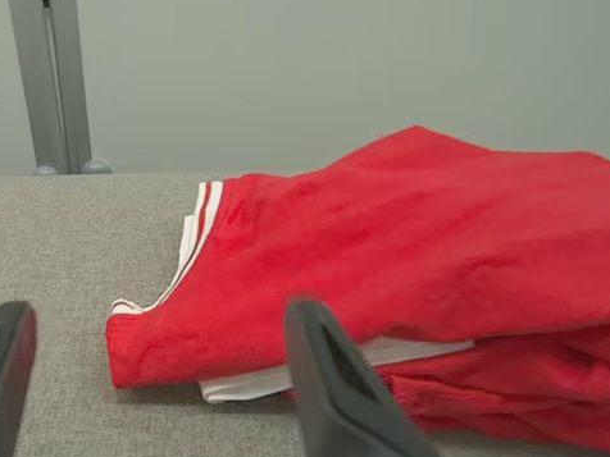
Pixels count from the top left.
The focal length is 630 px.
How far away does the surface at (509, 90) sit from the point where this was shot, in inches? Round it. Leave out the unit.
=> 32
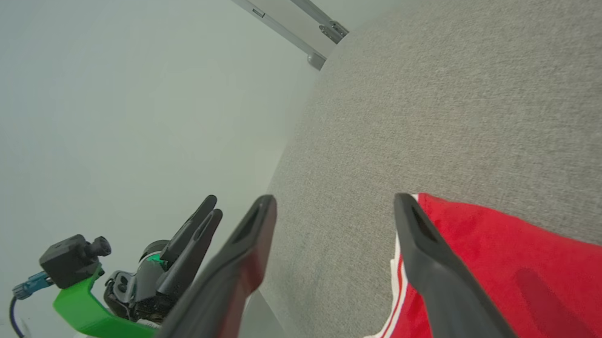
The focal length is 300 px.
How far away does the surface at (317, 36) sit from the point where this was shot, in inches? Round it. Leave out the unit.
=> 32
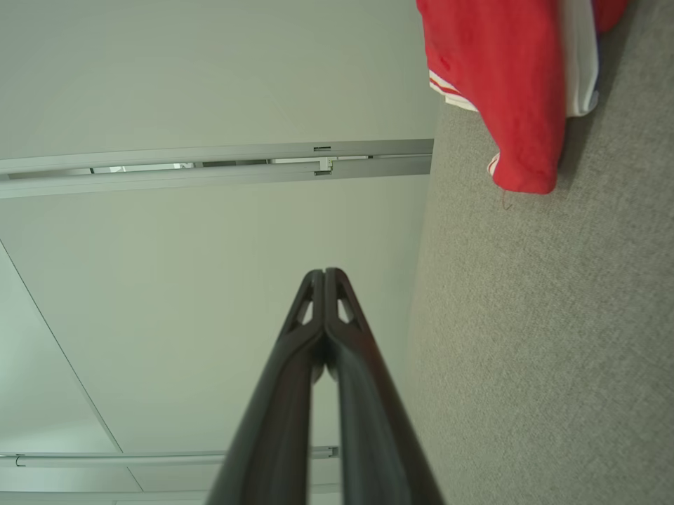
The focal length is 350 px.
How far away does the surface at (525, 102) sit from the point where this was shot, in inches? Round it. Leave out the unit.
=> 6
